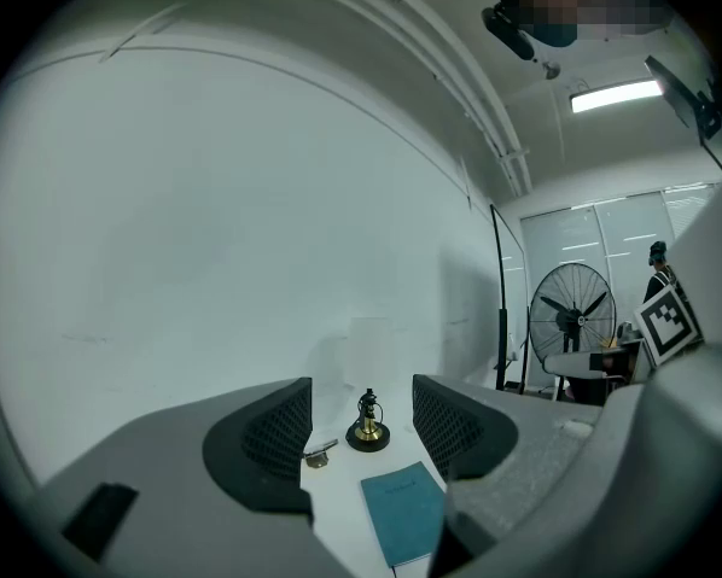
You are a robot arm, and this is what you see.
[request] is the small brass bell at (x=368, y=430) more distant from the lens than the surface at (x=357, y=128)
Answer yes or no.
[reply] No
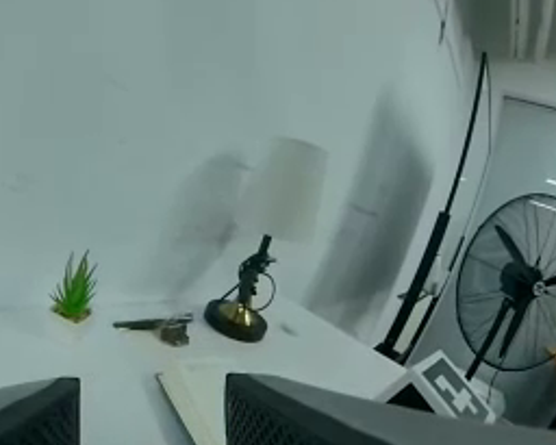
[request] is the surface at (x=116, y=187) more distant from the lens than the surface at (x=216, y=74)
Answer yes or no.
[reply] No
